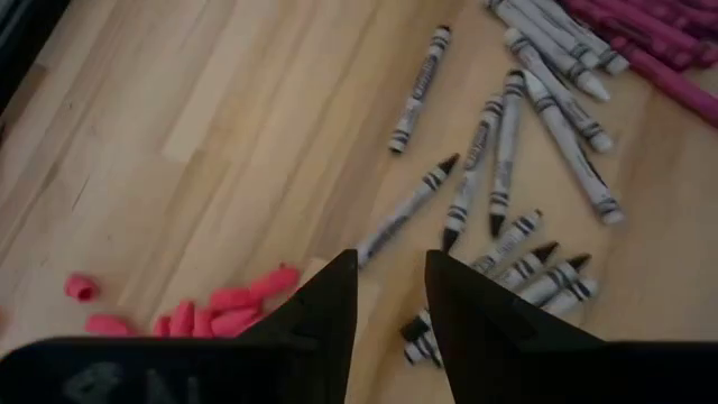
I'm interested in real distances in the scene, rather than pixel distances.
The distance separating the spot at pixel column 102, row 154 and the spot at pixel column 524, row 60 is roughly 0.263 metres.
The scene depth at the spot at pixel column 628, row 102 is 0.188 metres.
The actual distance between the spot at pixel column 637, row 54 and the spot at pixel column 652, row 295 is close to 0.122 metres.
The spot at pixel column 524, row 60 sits 0.198 metres from the camera.
